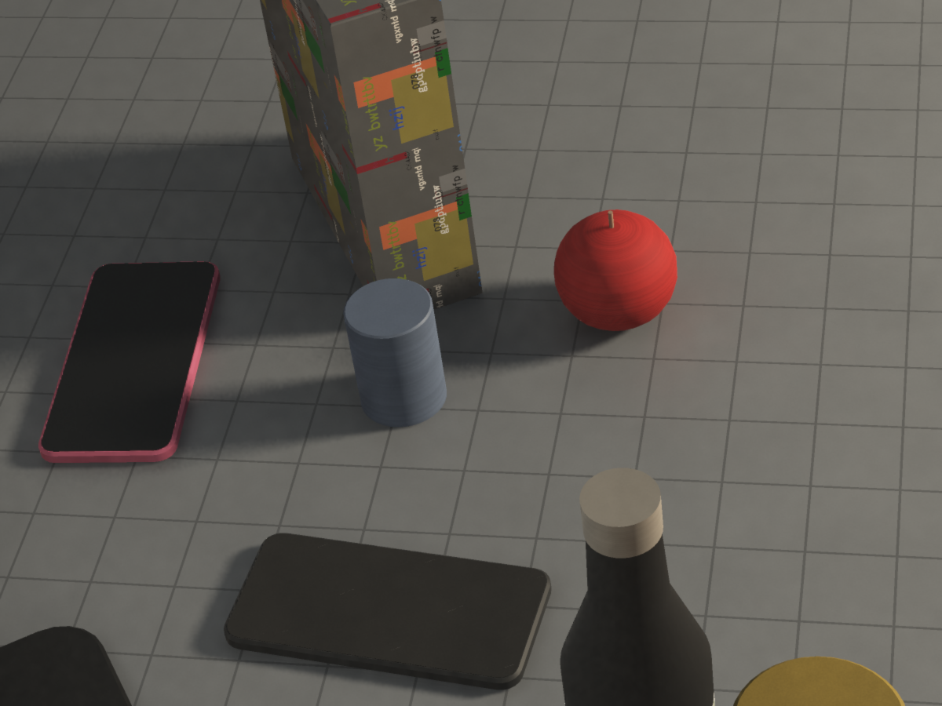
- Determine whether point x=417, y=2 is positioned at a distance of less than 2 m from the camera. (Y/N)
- Y
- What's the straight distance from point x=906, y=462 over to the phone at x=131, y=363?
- about 0.42 m
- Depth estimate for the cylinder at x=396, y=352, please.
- about 1.20 m
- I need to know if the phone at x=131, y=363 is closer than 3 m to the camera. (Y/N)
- Y
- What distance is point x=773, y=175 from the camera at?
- about 1.35 m
